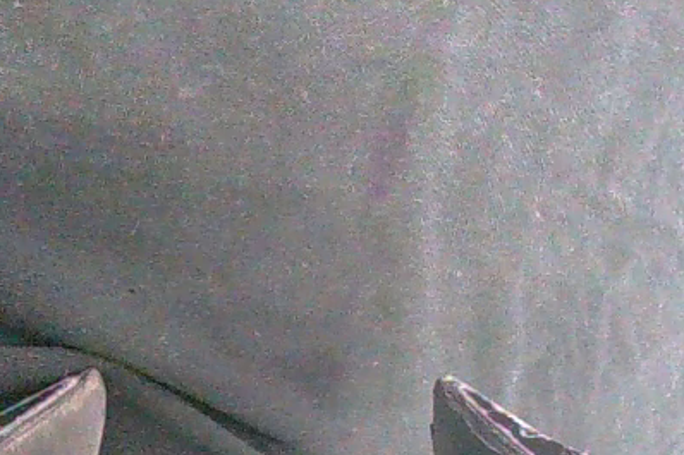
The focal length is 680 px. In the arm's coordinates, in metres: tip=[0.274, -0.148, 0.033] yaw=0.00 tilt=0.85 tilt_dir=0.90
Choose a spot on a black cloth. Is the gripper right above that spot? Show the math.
Black cloth: pixel (279, 162)
Where the gripper would land: (212, 363)
Gap right in the picture: about 0.019 m
Gap up in the picture: about 0.049 m
Picture right, in the arm's axes = (cos(yaw), sin(yaw)) = (cos(0.00), sin(0.00)) = (1.000, 0.000)
Picture up, in the arm's axes = (-sin(yaw), cos(yaw)) = (0.000, 1.000)
Move = gap right * picture right + gap up * picture up = 0.019 * (1.000, 0.000) + 0.049 * (0.000, 1.000) = (0.019, 0.049) m
New position = tip + move = (0.274, -0.148) + (0.019, 0.049) = (0.293, -0.099) m
Distance to move = sqrt(0.019^2 + 0.049^2) = 0.053 m
Lined up (within 0.02 m)? 0.053 >= 0.02, so no
